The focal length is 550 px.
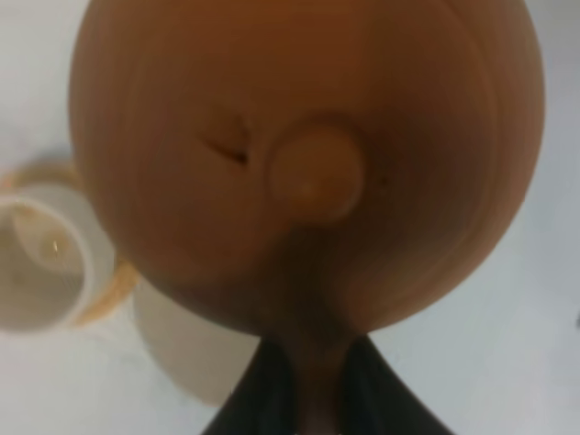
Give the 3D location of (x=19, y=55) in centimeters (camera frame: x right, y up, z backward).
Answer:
(-11.6, 6.9, -23.9)

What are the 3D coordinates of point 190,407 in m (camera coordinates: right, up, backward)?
(-0.049, -0.095, -0.276)

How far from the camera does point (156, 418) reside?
10.88 inches

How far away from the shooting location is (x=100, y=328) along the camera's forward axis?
266mm

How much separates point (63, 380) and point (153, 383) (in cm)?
4.3

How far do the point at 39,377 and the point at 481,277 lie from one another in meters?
0.218

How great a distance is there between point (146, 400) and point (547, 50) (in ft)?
0.812

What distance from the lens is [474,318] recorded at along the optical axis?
0.273 m

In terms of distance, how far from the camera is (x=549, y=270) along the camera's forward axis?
26.6 cm

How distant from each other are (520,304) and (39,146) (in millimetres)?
235

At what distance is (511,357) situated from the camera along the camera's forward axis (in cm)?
27.8

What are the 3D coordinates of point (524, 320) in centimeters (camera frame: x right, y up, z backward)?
(11.5, -5.1, -27.3)

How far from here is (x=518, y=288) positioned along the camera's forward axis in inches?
10.57

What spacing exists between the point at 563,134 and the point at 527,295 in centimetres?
7.7

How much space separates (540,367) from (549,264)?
0.055 meters

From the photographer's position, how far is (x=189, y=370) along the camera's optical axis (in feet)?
0.888

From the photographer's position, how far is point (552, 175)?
9.96 inches

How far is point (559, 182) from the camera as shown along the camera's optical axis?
254 millimetres
